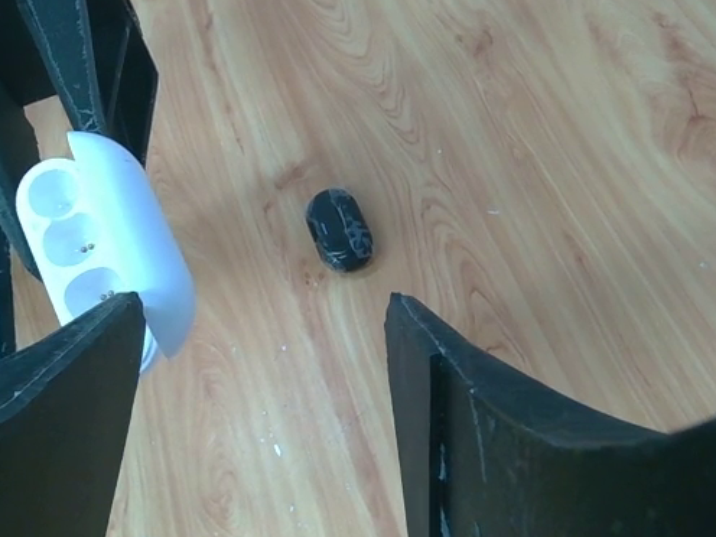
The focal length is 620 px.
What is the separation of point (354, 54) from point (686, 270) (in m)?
0.30

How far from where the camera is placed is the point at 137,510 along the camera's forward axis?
0.44 metres

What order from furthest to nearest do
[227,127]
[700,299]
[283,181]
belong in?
[227,127] > [283,181] > [700,299]

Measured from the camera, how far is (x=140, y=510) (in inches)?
17.12

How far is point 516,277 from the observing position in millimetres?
421

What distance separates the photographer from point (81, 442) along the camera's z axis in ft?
0.34

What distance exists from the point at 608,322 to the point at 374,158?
7.90 inches

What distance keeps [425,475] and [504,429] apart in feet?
0.11

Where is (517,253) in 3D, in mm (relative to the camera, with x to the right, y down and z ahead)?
(104, -11, 427)

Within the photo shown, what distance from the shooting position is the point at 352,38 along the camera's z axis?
0.53 metres

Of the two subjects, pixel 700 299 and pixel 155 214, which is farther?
pixel 700 299

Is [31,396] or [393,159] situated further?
[393,159]

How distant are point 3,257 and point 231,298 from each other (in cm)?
26.3

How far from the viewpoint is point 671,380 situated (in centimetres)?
37.7

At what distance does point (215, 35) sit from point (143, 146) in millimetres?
426

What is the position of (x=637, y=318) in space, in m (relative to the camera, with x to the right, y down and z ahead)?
(0.165, 0.029, 0.394)

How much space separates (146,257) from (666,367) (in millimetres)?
326

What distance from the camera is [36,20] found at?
15.5 cm

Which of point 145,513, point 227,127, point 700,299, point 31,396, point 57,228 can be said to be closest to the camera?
point 31,396

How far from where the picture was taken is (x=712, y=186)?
1.339 feet

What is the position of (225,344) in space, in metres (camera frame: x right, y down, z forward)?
(-0.100, 0.057, 0.462)

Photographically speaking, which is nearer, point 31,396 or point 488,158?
point 31,396

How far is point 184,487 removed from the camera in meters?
0.43
